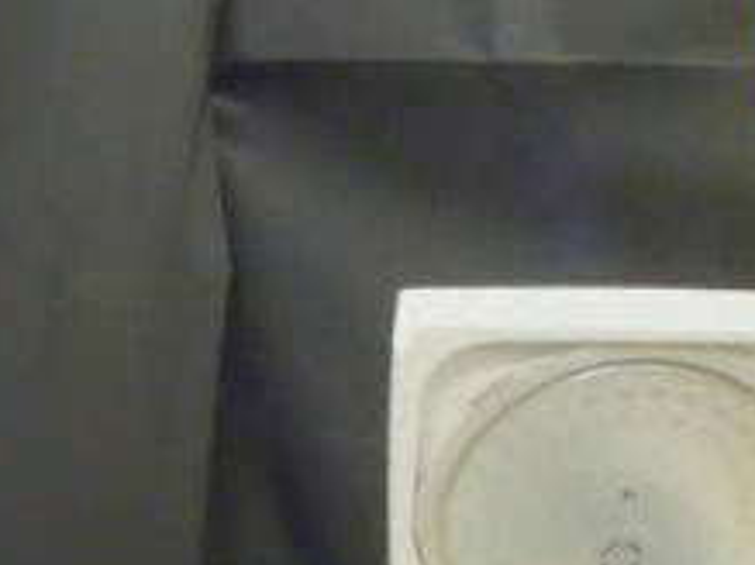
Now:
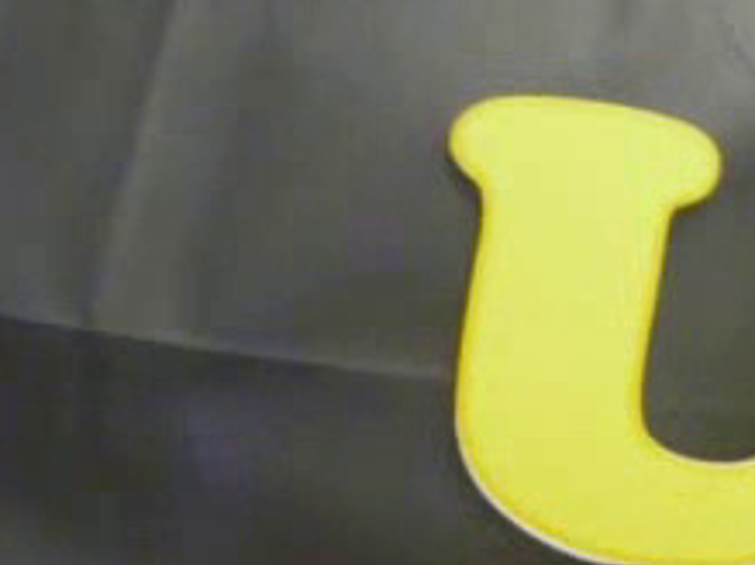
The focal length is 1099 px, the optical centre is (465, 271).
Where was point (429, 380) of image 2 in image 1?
[751, 70]
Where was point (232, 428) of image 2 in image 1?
[615, 126]
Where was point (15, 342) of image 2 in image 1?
[439, 84]
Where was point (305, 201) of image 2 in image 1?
out of view
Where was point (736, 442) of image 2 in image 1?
out of view
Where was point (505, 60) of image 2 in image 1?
out of view
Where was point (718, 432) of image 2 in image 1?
out of view
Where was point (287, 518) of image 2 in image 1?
[663, 188]
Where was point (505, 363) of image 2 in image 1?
out of view
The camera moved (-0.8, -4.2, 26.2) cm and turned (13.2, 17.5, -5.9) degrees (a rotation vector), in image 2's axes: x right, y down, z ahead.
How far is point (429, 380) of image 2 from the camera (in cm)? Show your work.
In image 1: (751, 70)
Lens distortion: too large to triangulate
Estimated depth: about 72.9 cm
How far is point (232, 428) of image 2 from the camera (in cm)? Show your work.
In image 1: (615, 126)
Lens distortion: too large to triangulate
Estimated depth: about 72.8 cm
